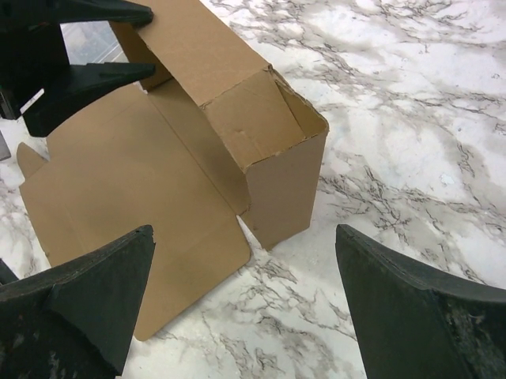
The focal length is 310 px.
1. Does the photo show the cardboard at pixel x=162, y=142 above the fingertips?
yes
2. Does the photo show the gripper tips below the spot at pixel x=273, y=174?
yes
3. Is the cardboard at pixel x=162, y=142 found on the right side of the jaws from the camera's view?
no
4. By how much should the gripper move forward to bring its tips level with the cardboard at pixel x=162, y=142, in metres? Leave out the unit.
0.254
